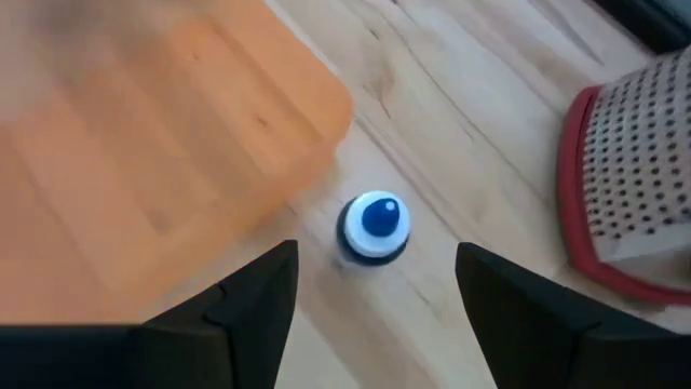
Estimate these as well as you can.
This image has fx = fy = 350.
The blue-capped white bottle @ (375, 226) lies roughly 3.6 cm from the fingertips.
